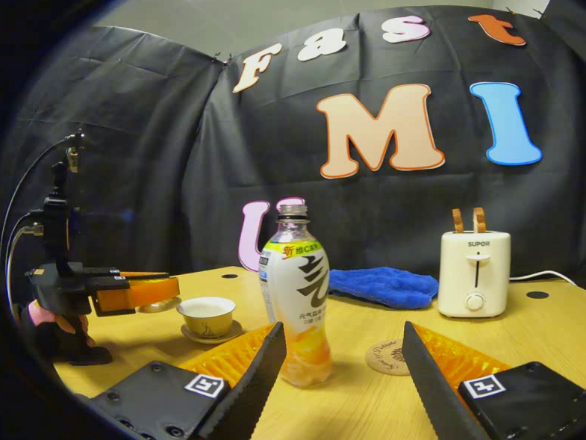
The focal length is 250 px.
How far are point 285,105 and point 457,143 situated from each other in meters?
0.65

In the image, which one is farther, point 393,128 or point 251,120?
point 251,120

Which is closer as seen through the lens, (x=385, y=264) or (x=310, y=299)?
(x=310, y=299)

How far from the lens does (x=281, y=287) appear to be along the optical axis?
0.596 feet

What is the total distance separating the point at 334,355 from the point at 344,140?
0.65 meters

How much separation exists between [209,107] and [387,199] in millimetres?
1048

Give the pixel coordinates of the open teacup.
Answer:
(207, 315)

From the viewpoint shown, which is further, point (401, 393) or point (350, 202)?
point (350, 202)

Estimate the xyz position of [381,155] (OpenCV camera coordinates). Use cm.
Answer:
(24.0, -20.6, 61.0)

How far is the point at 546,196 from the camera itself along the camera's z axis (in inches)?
12.81

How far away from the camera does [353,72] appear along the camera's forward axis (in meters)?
0.67

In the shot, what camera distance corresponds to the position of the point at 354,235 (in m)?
0.68

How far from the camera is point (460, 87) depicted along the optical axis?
452 mm

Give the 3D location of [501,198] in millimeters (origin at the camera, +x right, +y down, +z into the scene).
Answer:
(493, -64, 413)

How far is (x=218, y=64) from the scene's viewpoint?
44.55 inches

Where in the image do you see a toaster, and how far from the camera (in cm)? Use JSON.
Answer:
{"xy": [474, 271], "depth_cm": 28.1}

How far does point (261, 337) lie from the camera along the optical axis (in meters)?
0.12

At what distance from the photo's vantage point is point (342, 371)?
22.1 centimetres

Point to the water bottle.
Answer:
(298, 299)

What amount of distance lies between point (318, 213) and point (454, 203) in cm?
41.0
